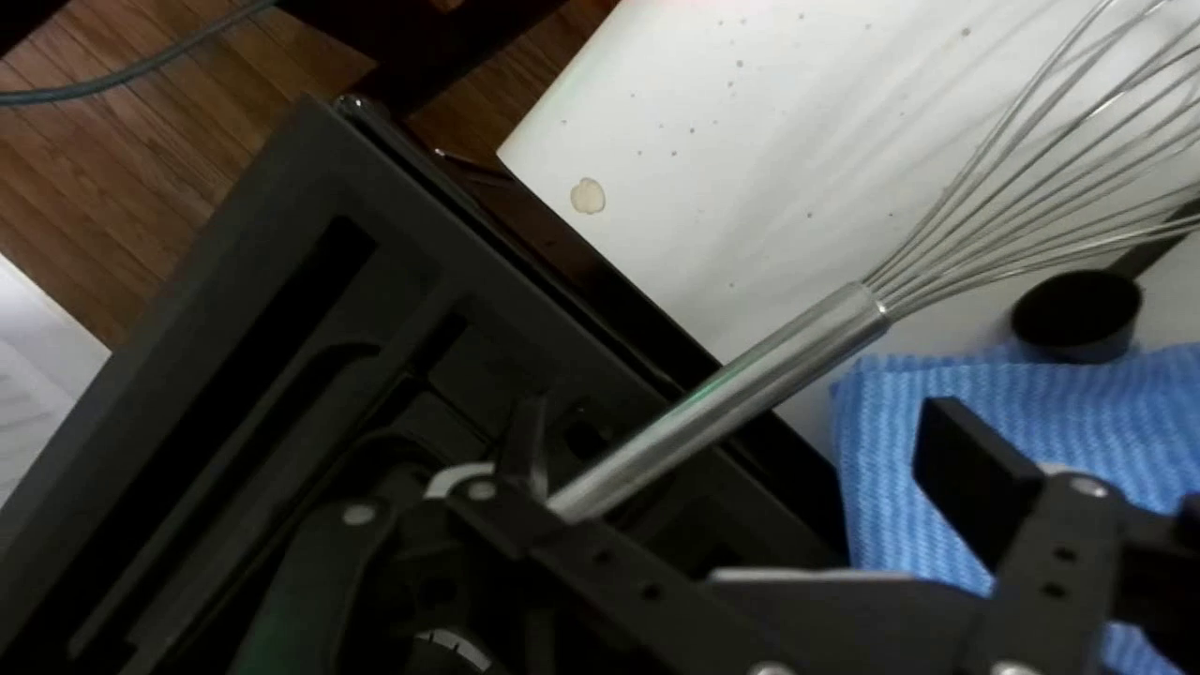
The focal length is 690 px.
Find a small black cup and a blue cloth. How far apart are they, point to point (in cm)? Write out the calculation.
Small black cup: pixel (1078, 314), depth ≈ 21.9 cm
Blue cloth: pixel (1030, 403), depth ≈ 22.1 cm
Difference in the image plane ≈ 3.2 cm
Depth difference = 22.1 − 21.9 = 0.2 cm
Distance = √(difference in the image plane² + depth difference²) = √(3.2² + 0.2²) = 3.2 cm
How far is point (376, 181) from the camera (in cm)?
22.2
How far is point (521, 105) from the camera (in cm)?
115.1
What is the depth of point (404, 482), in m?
0.30
